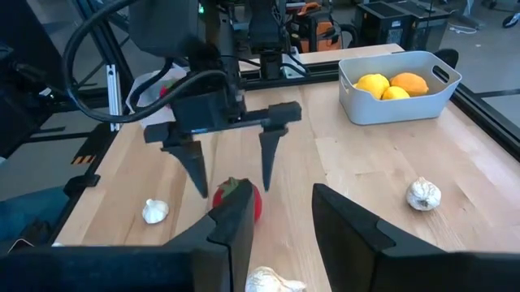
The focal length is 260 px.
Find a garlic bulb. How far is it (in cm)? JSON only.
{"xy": [423, 195], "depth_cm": 34.3}
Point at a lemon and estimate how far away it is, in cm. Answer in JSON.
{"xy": [394, 92], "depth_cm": 51.2}
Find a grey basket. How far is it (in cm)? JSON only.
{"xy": [369, 110], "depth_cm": 48.9}
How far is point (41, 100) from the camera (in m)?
0.667
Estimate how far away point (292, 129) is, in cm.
53.0
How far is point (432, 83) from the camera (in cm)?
52.9
